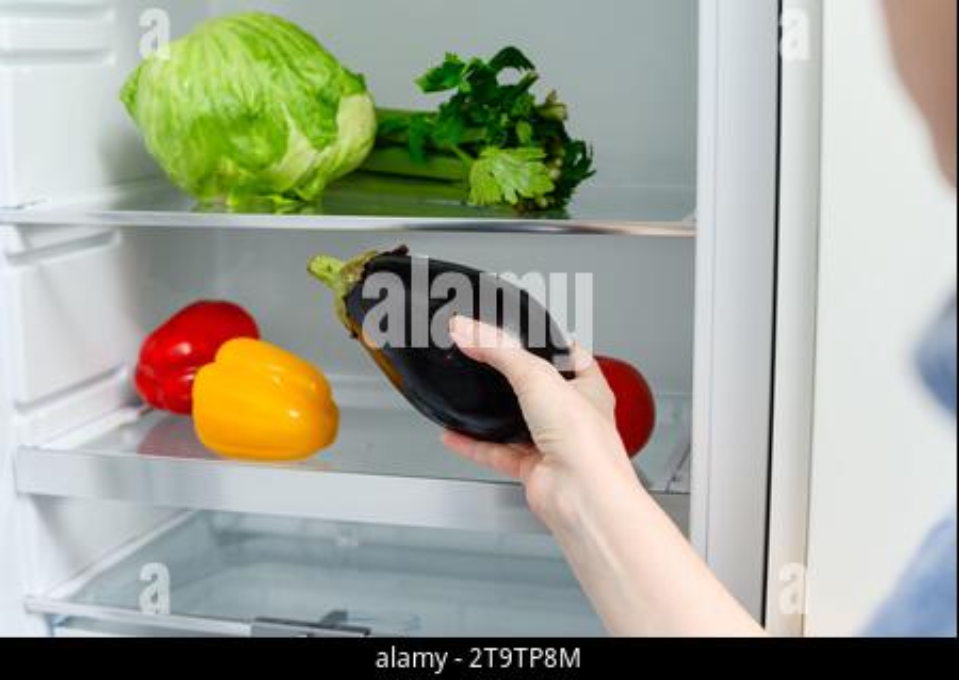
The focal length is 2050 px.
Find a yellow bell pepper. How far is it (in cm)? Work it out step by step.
Position in the image: (263, 403)
Endpoints: (194, 386), (337, 425)
Apparent size = √((337 - 194)² + (425 - 386)²) = 148 px
True size ≈ 10.1 cm
Distance = focal length · true size / apparent size = 2050 · 10.1 / 148 = 139.9 cm
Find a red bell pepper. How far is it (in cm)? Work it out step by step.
Position in the image: (188, 352)
Endpoints: (143, 399), (233, 305)
Apparent size = √((233 - 143)² + (399 - 305)²) = 130 px
True size ≈ 9.4 cm
Distance = focal length · true size / apparent size = 2050 · 9.4 / 130 = 148.2 cm
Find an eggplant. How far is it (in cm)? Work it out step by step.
Position in the image: (431, 342)
Endpoints: (316, 256), (529, 433)
Apparent size = √((529 - 316)² + (433 - 256)²) = 277 px
True size ≈ 17.5 cm
Distance = focal length · true size / apparent size = 2050 · 17.5 / 277 = 129.5 cm
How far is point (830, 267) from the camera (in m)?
1.137
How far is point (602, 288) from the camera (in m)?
1.577
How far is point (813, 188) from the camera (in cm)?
116.8
